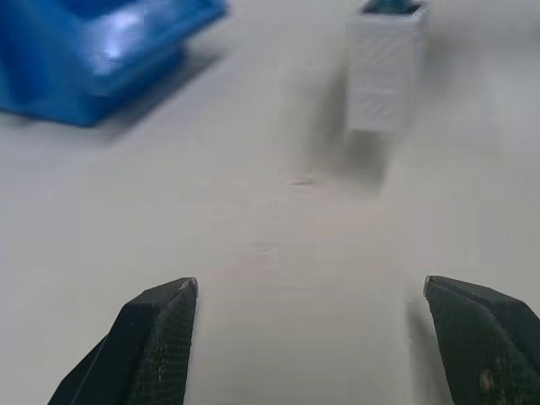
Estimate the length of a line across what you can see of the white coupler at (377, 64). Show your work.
Actual size ≈ 2.2 cm
Edge pixels: (347, 62), (418, 69)
Size in pixels = √((418 - 347)² + (69 - 62)²) = 71 px
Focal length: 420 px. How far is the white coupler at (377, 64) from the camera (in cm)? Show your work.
Depth = focal length × actual size / size in pixels = 420 × 2.2 / 71 = 13.0 cm
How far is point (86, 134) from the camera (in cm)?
18.9
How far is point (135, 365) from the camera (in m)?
0.065
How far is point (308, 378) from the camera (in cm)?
9.6
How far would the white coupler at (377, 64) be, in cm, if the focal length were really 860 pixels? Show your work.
Depth = focal length × actual size / size in pixels = 860 × 2.2 / 71 = 26.6 cm
